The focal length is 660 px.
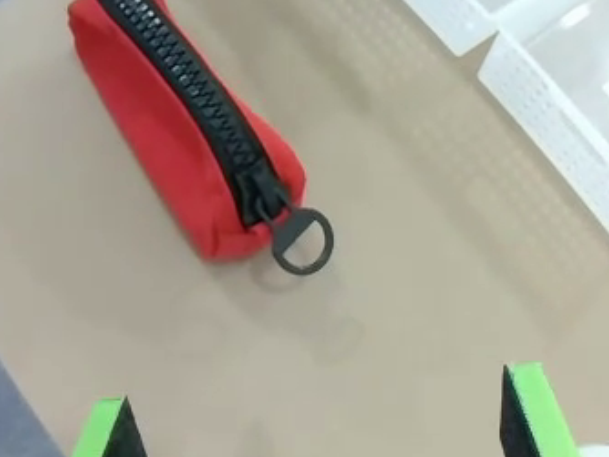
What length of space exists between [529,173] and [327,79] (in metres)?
0.179

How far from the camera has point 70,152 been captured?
1.496ft

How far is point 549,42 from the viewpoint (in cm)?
55.4

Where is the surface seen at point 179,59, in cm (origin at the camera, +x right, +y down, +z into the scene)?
(-7.2, -9.9, 37.2)

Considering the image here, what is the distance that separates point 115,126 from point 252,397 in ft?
0.715

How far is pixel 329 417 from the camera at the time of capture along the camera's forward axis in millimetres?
429

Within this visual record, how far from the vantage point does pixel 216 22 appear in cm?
50.8

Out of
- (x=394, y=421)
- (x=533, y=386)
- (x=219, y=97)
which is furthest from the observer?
(x=394, y=421)

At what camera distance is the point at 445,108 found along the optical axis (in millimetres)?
516

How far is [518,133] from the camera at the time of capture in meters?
0.521

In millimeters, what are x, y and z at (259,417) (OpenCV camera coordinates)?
(-29, 125, 422)

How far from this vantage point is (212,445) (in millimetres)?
412

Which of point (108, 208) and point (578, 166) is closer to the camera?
point (108, 208)

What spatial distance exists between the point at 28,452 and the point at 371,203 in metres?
1.058

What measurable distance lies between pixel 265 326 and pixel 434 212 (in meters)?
0.153

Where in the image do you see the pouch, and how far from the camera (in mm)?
(181, 115), 383 mm

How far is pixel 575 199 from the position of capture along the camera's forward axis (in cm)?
51.1

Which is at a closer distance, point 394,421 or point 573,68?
point 394,421
